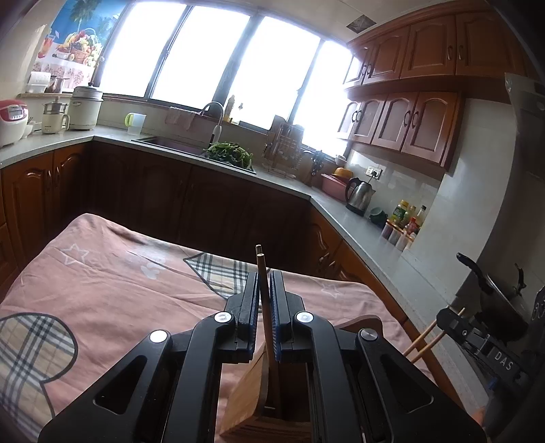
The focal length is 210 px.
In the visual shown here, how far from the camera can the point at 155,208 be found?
1.155 m

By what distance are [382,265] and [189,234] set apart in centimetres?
107.7

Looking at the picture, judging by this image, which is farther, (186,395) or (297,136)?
(297,136)

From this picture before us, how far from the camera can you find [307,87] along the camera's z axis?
1.625 m

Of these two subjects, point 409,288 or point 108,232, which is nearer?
point 108,232

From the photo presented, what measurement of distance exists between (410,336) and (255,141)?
158.0cm

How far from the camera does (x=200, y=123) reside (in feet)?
4.750

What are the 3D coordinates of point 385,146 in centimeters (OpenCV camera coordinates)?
(73.1, -45.9, 103.5)

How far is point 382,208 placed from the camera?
1.300 metres

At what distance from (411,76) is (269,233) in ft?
4.213

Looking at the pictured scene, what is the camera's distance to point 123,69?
1261 millimetres

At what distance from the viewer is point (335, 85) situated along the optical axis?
160.3 centimetres

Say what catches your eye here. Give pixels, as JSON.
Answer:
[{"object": "chopstick", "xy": [261, 290]}, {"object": "wooden holder", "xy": [252, 406]}]

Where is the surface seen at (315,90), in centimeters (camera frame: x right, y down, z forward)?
(49.8, -124.9, 165.1)

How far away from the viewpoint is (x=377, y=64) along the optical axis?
0.976m

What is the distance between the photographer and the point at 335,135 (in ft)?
5.396

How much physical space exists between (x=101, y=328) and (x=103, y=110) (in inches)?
78.17

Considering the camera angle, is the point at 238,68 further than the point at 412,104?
Yes
